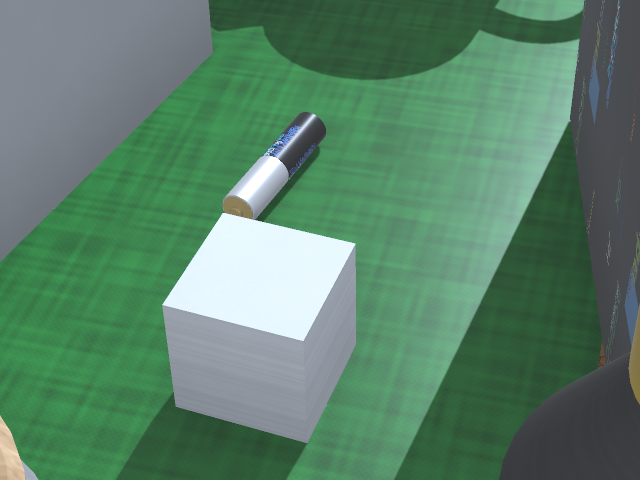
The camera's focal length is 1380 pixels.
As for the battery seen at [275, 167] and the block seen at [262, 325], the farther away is the battery.
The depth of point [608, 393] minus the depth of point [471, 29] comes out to -27 cm.
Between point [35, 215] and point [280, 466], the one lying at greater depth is point [35, 215].
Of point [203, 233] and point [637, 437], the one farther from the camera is point [203, 233].
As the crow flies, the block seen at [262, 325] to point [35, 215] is 11 cm.
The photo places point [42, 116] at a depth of 38 cm.
